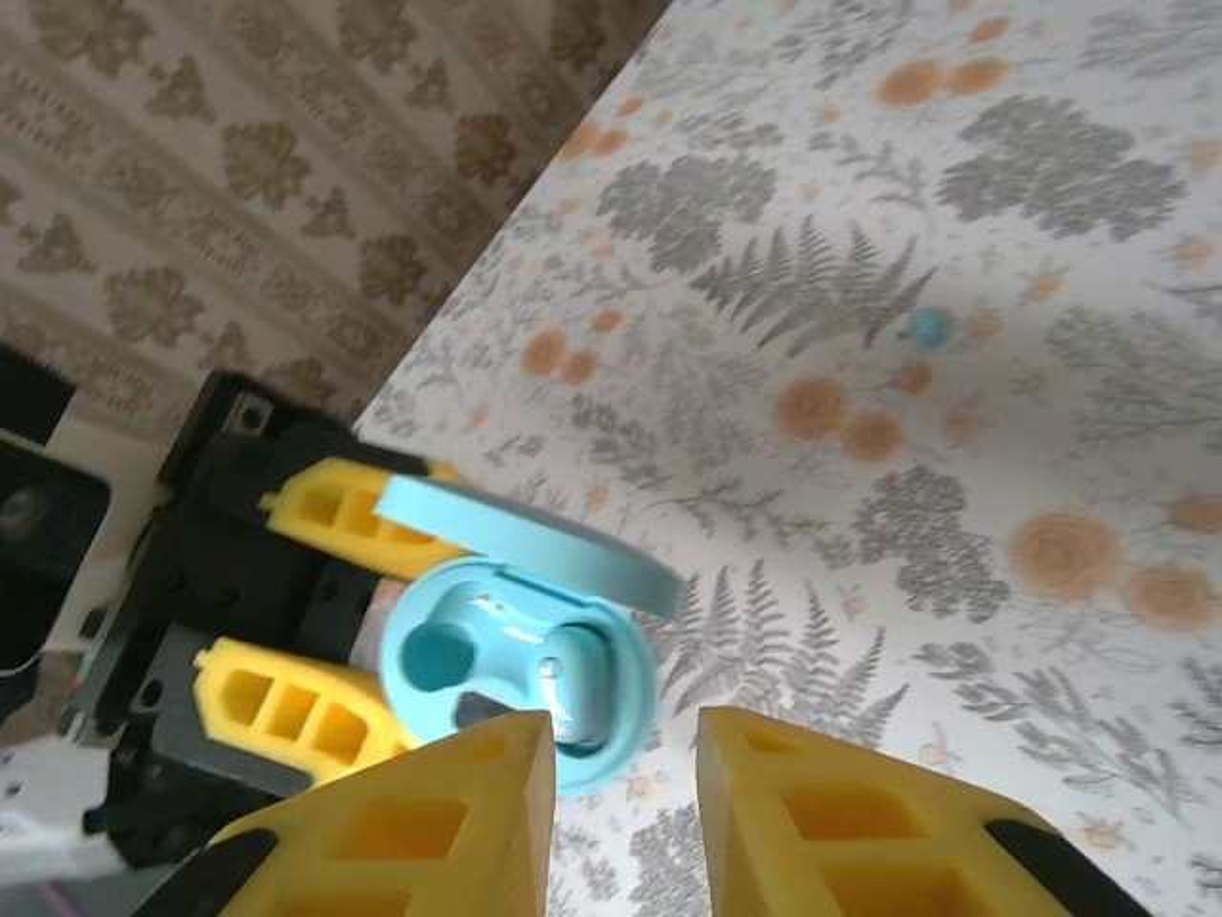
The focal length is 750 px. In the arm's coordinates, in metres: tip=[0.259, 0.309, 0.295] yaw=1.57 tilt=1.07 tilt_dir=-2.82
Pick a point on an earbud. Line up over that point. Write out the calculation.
Earbud: at (577, 690)
Going straight down, the gripper lands at: (963, 847)
Gap right in the image ≈ -0.028 m
Gap up in the image ≈ 0.017 m
Image right, in the arm's axes = (cos(yaw), sin(yaw)) = (cos(1.57), sin(1.57)) = (0.001, 1.000)
Image up, in the arm's axes = (-sin(yaw), cos(yaw)) = (-1.000, 0.001)
Move = gap right × image right + gap up × image up = -0.028 × (0.001, 1.000) + 0.017 × (-1.000, 0.001) = (-0.017, -0.028) m
New position = tip + move = (0.259, 0.309) + (-0.017, -0.028) = (0.242, 0.281) m
Length of the move = √((-0.017)² + (-0.028)²) = 0.033 m
Lined up before moving (within 0.02 m)? 0.033 ≥ 0.02, so no
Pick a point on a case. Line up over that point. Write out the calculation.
Case: at (518, 669)
Going straight down, the gripper lands at: (963, 847)
Gap right in the image ≈ -0.043 m
Gap up in the image ≈ 0.023 m
Image right, in the arm's axes = (cos(yaw), sin(yaw)) = (cos(1.57), sin(1.57)) = (0.001, 1.000)
Image up, in the arm's axes = (-sin(yaw), cos(yaw)) = (-1.000, 0.001)
Move = gap right × image right + gap up × image up = -0.043 × (0.001, 1.000) + 0.023 × (-1.000, 0.001) = (-0.023, -0.043) m
New position = tip + move = (0.259, 0.309) + (-0.023, -0.043) = (0.236, 0.266) m
Length of the move = √((-0.023)² + (-0.043)²) = 0.049 m
Lined up before moving (within 0.02 m)? 0.049 ≥ 0.02, so no
